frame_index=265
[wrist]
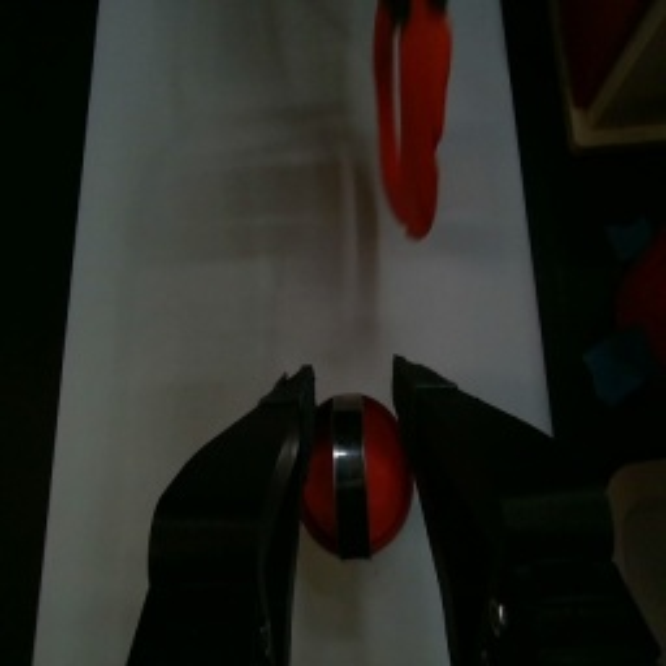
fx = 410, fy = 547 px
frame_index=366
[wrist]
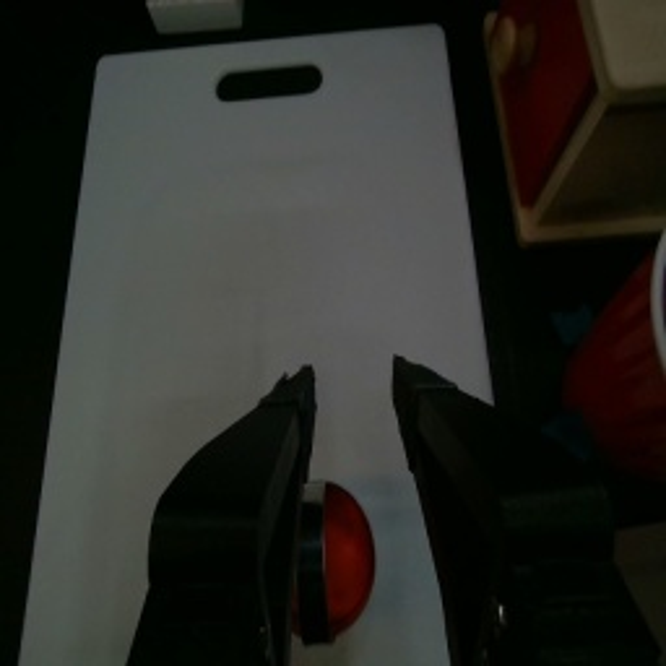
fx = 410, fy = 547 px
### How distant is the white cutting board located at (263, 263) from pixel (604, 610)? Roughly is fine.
9 inches

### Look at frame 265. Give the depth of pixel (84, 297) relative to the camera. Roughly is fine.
9 inches

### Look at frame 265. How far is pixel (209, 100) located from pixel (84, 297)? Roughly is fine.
5 inches

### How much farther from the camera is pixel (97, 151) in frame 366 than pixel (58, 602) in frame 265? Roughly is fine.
3 inches

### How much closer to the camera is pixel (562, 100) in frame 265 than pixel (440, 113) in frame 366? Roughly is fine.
2 inches

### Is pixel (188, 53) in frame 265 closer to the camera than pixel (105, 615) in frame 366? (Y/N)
N

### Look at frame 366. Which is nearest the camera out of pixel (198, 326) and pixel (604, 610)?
pixel (604, 610)

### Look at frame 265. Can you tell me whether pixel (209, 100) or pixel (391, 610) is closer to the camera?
pixel (391, 610)

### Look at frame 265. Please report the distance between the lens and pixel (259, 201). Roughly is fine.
9 inches

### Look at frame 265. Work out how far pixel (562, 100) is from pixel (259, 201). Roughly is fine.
7 inches

